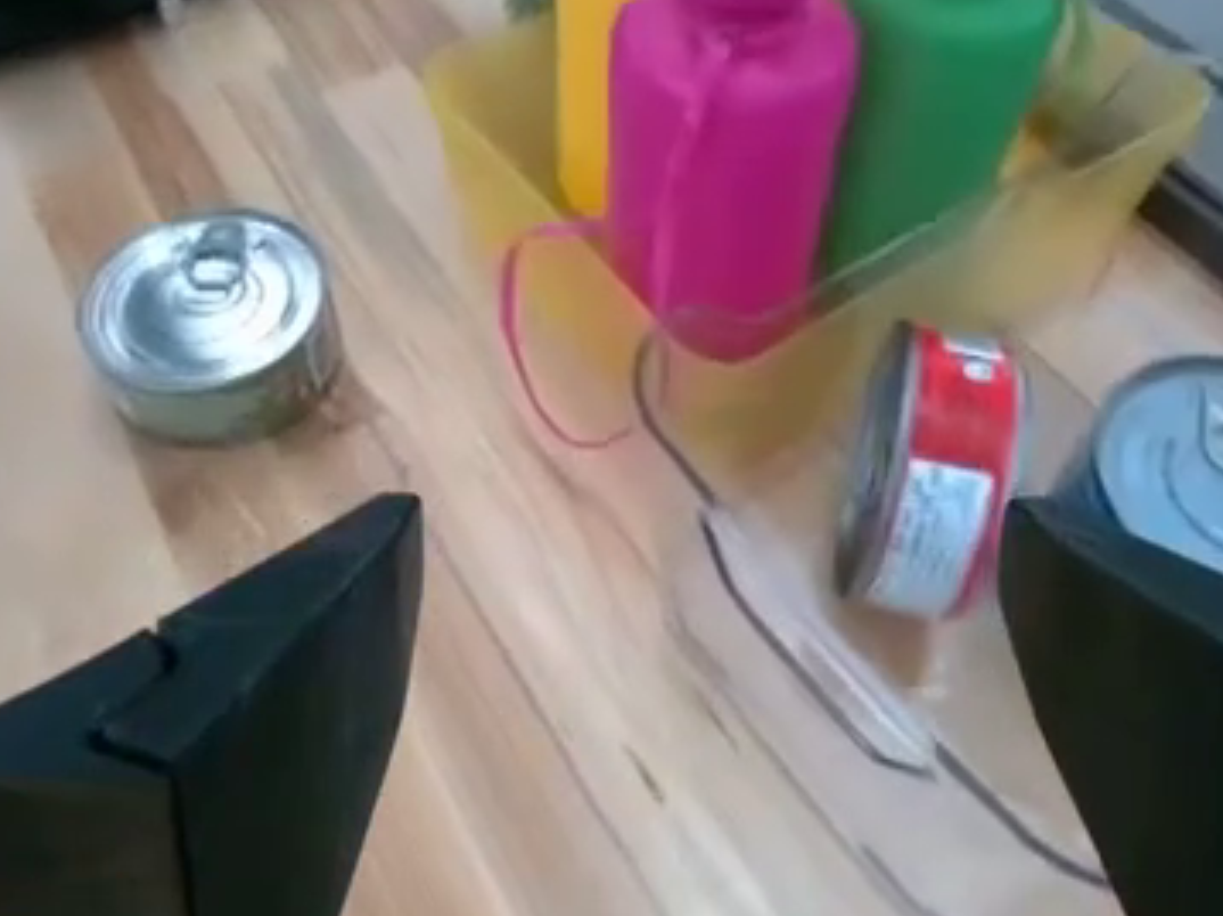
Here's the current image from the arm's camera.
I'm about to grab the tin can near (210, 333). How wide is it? Looks like 79 mm.
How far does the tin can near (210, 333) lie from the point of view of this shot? About 375 mm from the camera.
